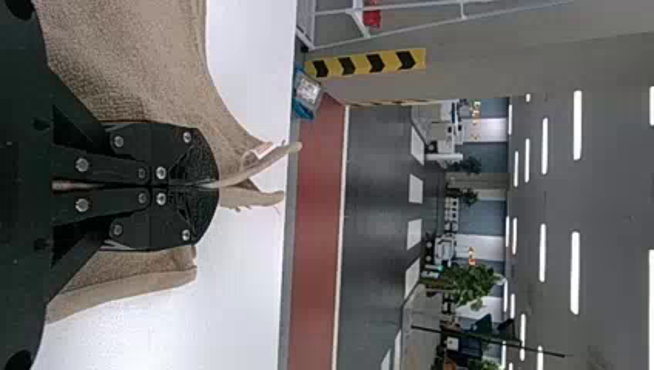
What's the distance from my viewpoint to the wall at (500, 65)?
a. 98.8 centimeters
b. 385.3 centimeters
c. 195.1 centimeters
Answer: c
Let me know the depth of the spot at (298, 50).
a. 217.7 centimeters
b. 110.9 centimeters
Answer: a
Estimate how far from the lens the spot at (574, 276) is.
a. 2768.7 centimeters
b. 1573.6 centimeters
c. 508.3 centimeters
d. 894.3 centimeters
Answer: c
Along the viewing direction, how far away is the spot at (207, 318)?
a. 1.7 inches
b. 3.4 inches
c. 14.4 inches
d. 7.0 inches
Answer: c
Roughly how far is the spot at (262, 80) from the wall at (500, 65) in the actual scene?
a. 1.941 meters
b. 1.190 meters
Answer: a
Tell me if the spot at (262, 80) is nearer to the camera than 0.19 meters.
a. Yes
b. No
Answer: b
